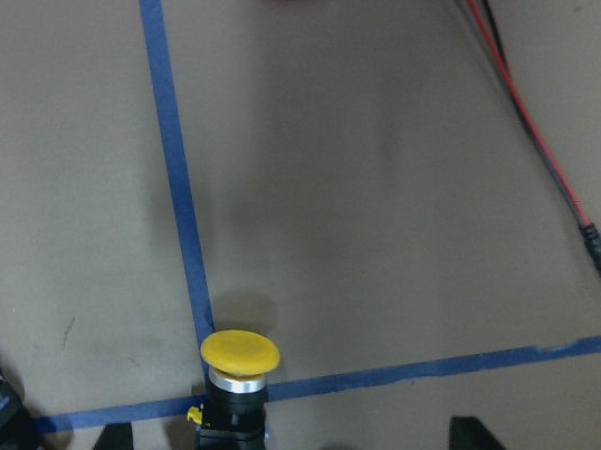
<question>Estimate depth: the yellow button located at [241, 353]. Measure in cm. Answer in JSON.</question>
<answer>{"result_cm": 24.7}</answer>
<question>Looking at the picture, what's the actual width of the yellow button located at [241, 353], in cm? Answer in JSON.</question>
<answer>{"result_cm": 3.7}</answer>
